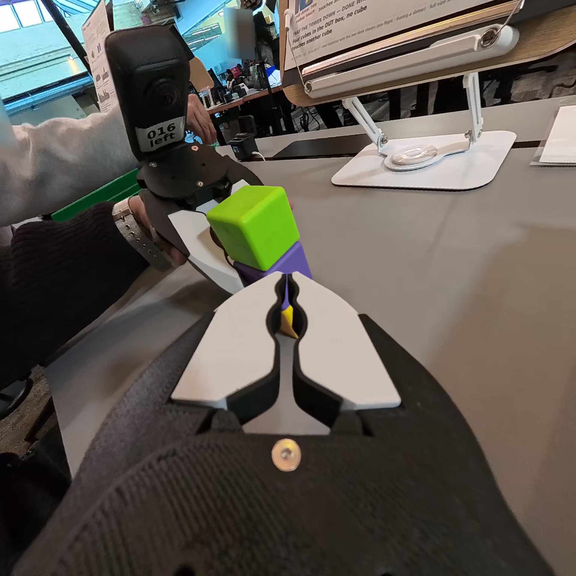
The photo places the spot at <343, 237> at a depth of 307 millimetres.
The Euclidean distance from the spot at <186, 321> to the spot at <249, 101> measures 2511 millimetres.
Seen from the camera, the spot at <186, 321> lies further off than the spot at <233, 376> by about 219 millimetres.
